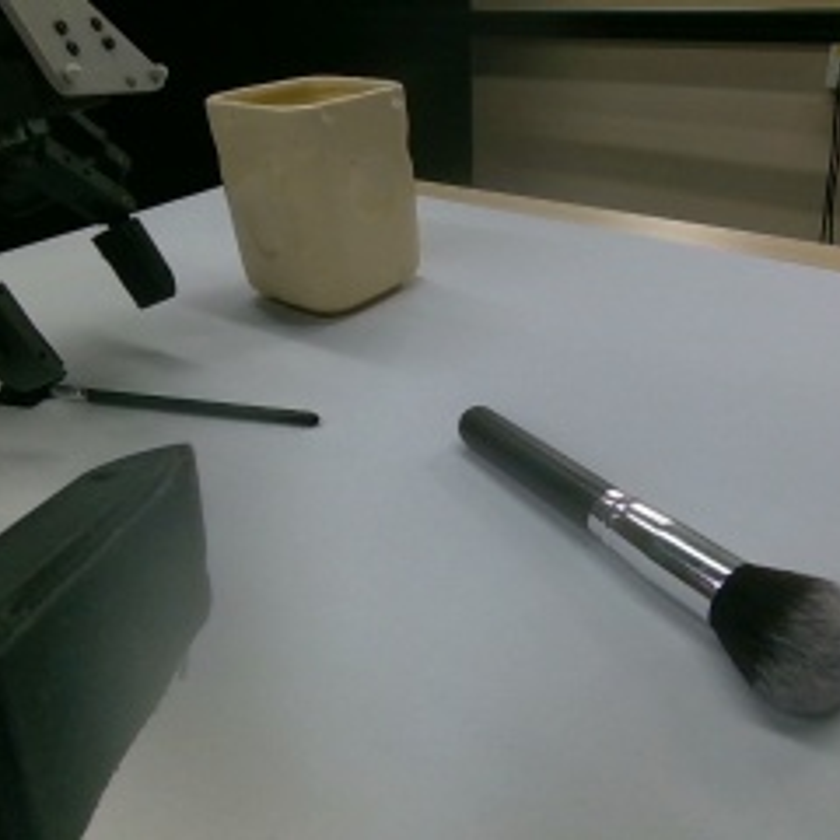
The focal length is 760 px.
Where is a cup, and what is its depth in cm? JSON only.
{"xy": [306, 131], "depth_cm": 35.7}
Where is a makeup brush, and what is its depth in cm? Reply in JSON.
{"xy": [796, 628], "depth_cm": 18.2}
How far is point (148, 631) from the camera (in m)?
0.077
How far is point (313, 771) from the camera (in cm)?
18.3
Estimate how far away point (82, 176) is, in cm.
32.8
